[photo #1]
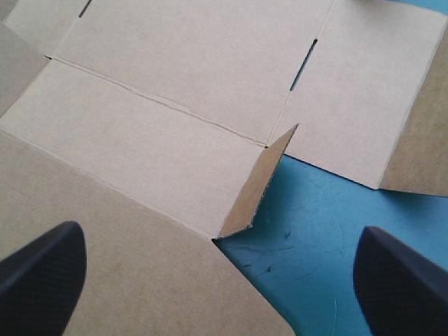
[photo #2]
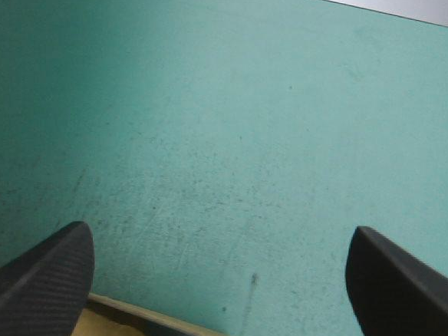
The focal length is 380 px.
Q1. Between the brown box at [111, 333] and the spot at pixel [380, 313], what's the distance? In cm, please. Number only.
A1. 28.8

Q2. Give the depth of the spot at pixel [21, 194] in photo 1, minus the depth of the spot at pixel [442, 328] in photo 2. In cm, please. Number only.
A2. 31.8

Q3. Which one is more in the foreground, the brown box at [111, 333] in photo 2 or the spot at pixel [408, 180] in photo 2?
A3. brown box at [111, 333] in photo 2

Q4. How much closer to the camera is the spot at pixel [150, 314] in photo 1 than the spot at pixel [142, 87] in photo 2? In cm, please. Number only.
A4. 8.2

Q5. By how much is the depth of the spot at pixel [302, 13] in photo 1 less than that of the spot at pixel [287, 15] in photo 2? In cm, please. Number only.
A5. 8.5

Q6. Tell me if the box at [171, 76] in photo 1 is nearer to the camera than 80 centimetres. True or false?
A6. true

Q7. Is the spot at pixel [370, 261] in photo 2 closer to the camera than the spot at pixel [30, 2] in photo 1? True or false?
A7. true

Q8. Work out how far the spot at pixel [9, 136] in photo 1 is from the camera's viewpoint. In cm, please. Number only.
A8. 42.0

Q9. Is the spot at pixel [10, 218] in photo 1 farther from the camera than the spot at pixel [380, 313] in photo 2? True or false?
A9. true

